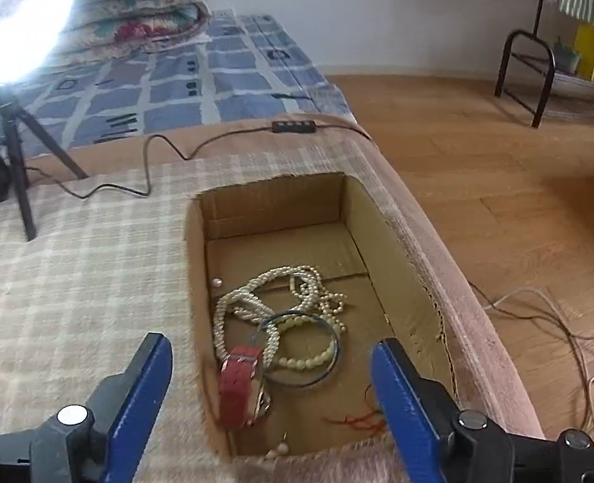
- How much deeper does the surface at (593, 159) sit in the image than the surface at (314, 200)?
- approximately 878 millimetres
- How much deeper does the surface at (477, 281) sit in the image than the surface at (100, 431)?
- approximately 748 millimetres
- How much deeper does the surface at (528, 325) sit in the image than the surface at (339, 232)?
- approximately 310 millimetres
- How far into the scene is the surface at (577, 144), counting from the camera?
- approximately 1371 millimetres
